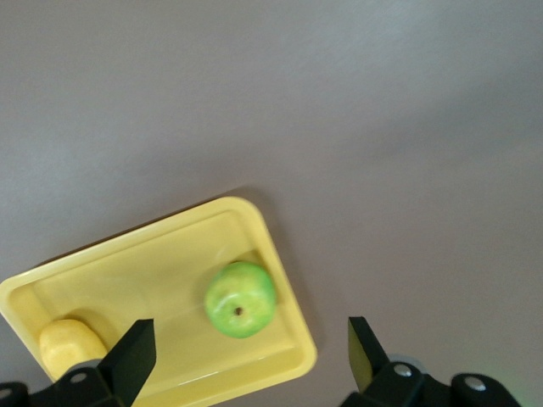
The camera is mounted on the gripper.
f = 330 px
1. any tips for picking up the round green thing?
grip it gently around its sides so it doesn't bruise or roll away.
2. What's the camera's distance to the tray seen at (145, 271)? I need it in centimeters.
Approx. 40.5 centimeters
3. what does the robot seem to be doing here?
it seems to be picking up items from a container or placing them in it.
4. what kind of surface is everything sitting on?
a plain smooth grey surface
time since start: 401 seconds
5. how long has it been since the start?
401 seconds
